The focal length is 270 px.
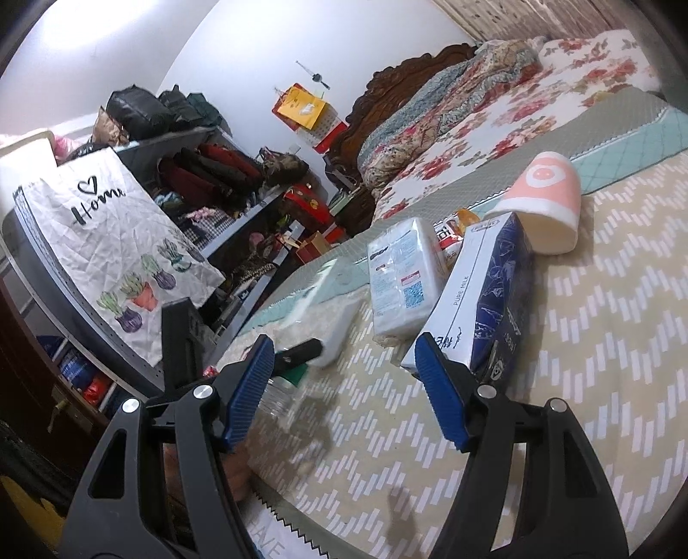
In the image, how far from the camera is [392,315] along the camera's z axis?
0.667 feet

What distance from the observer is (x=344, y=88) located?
1.898m

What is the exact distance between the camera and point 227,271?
1.542m

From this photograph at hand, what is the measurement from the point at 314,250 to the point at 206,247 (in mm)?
728

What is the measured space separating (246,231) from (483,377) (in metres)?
1.932

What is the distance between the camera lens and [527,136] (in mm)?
461

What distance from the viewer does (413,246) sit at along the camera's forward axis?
211 millimetres

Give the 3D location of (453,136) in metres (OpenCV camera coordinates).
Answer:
(0.519, -0.659, 1.038)

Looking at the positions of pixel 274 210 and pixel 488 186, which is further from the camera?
pixel 274 210

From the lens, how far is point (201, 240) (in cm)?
140.2

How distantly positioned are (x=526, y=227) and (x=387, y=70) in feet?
7.563

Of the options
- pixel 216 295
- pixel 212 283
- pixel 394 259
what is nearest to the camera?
pixel 394 259

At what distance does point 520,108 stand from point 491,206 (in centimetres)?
74.9

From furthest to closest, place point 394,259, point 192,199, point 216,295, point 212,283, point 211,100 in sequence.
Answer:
point 211,100 > point 192,199 > point 216,295 > point 212,283 > point 394,259

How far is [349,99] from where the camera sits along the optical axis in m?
1.948

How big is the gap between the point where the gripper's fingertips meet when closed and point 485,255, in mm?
100

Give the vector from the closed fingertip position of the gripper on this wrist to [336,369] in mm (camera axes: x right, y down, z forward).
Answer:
(-7, 60, 141)

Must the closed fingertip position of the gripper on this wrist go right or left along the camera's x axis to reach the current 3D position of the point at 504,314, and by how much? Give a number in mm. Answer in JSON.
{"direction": "right", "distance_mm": 83}

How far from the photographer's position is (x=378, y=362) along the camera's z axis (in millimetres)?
229

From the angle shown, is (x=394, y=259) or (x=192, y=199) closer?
(x=394, y=259)

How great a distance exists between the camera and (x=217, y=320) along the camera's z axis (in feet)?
4.018

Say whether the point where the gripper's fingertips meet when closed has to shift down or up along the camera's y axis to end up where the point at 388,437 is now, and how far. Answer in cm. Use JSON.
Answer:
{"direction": "down", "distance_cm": 7.4}

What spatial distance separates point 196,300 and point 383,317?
107.7 centimetres

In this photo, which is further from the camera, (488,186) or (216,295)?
(216,295)

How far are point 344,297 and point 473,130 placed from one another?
93.0 centimetres

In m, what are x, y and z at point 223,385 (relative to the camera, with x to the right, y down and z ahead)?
(-0.040, 0.036, 0.078)

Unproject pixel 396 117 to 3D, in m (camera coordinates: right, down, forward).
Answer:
(0.400, -1.195, 1.701)
